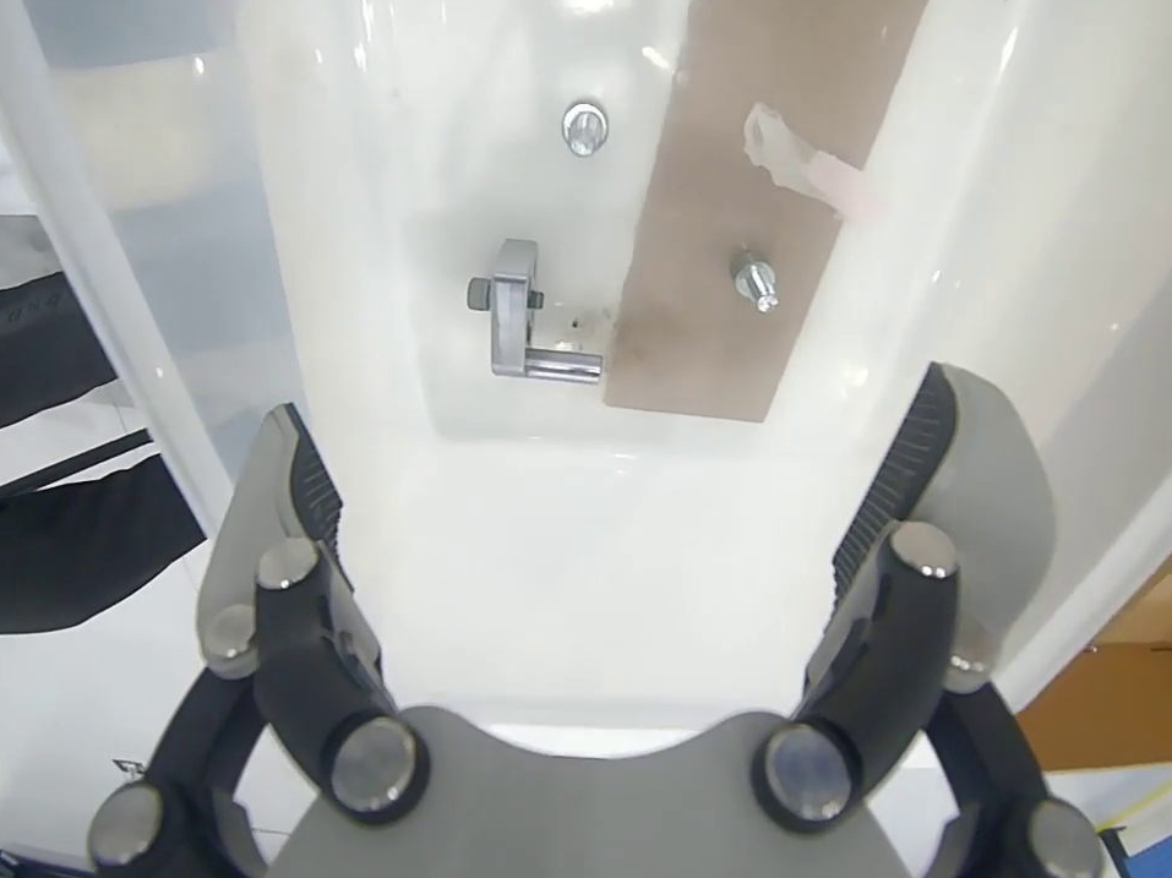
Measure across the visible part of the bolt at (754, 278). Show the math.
Real size ≈ 2.1 cm
Edges: (735, 253), (775, 306)
Size in the image = √((775 - 735)² + (306 - 253)²) = 66 px
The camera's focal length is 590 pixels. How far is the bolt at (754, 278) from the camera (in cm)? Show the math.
Depth = focal length × real size / size in the image = 590 × 2.1 / 66 = 18.8 cm
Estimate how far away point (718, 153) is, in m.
0.167
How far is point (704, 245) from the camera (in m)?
0.183
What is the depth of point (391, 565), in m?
0.274
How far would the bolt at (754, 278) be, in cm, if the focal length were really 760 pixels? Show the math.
Depth = focal length × real size / size in the image = 760 × 2.1 / 66 = 24.2 cm
